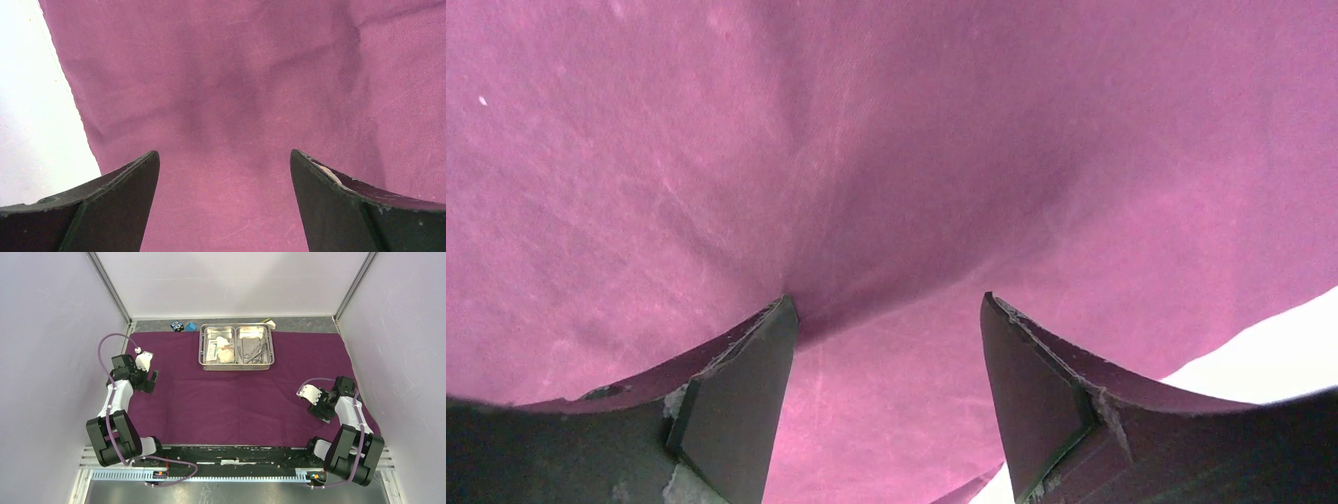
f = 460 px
How far forward along the gripper's axis does the cloth at <888, 158> sit relative to the gripper's fingertips?
About 1.9 centimetres.
pointing line of jaws within 3.4 centimetres of the cloth at <888, 158>
Yes or no?
No.
